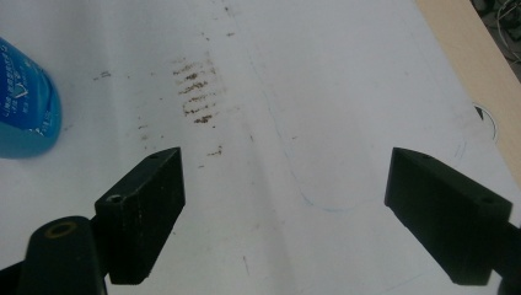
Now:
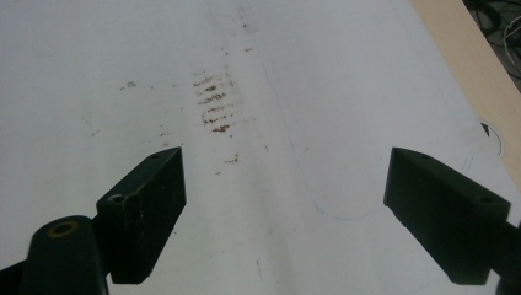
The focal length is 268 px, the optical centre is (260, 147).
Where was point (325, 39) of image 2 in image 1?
[312, 22]
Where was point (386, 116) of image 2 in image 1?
[377, 101]
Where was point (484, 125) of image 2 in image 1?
[478, 109]
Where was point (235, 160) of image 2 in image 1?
[218, 152]
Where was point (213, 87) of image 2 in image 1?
[193, 76]
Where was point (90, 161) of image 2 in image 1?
[63, 158]
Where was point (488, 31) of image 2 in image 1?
[481, 12]
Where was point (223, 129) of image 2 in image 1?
[205, 120]
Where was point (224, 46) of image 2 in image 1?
[204, 30]
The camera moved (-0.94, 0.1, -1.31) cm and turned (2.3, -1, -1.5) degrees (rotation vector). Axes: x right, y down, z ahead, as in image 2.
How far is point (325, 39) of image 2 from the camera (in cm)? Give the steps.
In image 1: (312, 22)
Lens distortion: small
With the camera's turn undone = (312, 22) rotated by (-2.3, 1, 1.5) degrees = (319, 36)
Disparity in x = 319 - 325 = -6 px, too small to triangulate
Depth ~ 30.1 cm
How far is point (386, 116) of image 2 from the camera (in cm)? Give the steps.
In image 1: (377, 101)
Lens distortion: small
With the camera's turn undone = (377, 101) rotated by (-2.3, 1, 1.5) degrees = (383, 115)
Disparity in x = 383 - 386 = -3 px, too small to triangulate
Depth ~ 27.7 cm
